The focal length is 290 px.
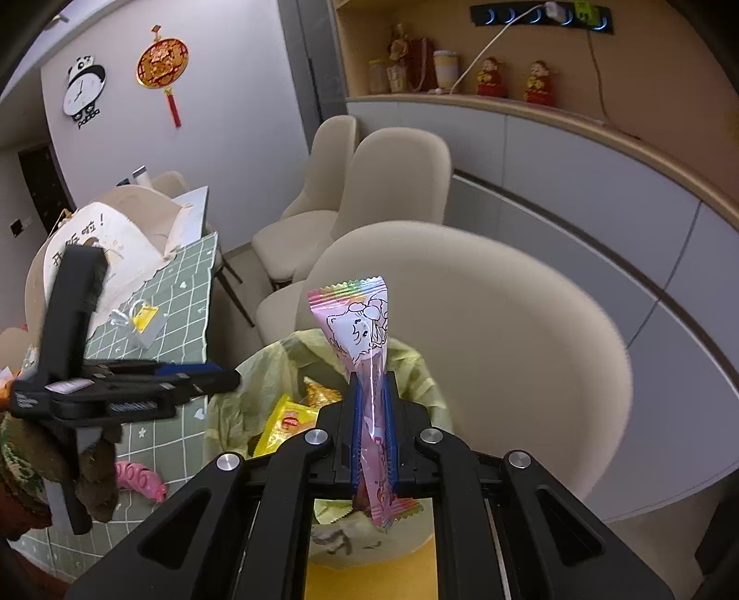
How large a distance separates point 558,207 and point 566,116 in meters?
0.212

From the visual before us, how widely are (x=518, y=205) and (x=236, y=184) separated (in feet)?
6.180

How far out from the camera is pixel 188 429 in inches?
9.76

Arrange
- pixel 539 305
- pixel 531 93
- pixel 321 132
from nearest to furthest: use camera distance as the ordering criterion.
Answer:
pixel 539 305 → pixel 531 93 → pixel 321 132

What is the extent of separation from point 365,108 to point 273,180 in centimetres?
119.8

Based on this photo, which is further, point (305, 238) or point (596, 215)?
point (305, 238)

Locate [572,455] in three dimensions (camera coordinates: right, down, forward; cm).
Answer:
(16.9, 12.1, 17.1)

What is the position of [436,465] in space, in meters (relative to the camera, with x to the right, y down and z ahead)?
(0.018, 0.043, 0.069)

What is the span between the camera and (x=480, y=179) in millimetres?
612

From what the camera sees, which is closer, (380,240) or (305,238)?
(380,240)

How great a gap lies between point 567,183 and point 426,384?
0.466m

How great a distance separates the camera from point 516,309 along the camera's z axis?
0.653ft

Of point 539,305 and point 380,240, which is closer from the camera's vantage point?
point 539,305

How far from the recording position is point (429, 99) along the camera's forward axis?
23.60 inches

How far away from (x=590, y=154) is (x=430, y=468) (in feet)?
1.757

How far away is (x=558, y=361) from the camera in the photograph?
0.588ft

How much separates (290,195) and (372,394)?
217.8 centimetres

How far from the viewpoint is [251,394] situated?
0.262 m

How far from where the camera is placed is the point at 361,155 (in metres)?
0.726

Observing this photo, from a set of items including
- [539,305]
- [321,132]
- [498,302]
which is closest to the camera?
[539,305]

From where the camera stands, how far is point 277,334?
796mm

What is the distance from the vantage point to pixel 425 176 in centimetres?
56.6

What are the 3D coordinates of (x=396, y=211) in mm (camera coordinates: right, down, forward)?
(66, -248, 684)
